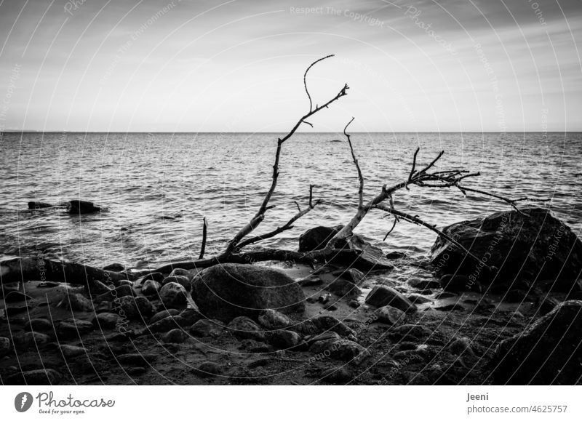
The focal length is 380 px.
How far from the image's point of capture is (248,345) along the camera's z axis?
5422mm

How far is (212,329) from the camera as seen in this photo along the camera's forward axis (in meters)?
5.86

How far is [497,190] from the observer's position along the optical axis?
2178 centimetres

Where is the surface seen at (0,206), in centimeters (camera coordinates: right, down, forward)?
(-1363, -17, 1805)

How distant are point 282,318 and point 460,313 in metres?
3.22

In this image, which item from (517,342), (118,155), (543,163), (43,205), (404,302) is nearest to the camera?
(517,342)

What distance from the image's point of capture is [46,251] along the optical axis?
11.6 meters

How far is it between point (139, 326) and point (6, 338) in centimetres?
171

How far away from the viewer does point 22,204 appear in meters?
18.5

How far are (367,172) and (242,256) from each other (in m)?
26.9

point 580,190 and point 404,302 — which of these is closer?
point 404,302

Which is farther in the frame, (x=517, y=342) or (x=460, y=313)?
(x=460, y=313)

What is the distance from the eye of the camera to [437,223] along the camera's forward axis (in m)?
13.8

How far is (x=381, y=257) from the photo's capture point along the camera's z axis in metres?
10.3

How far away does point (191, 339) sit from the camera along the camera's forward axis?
18.5ft

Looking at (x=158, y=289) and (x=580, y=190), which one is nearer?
(x=158, y=289)

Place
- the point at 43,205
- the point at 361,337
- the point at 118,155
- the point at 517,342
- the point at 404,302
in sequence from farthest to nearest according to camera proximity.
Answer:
the point at 118,155
the point at 43,205
the point at 404,302
the point at 361,337
the point at 517,342

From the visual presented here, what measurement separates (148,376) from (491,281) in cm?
695

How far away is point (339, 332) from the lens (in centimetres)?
589

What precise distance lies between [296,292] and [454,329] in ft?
8.78

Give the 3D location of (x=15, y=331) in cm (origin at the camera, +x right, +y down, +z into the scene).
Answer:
(-407, 180, 569)

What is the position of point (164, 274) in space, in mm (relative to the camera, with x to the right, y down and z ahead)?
(-2870, 1447, 8695)

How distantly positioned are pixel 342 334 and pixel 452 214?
1112 centimetres
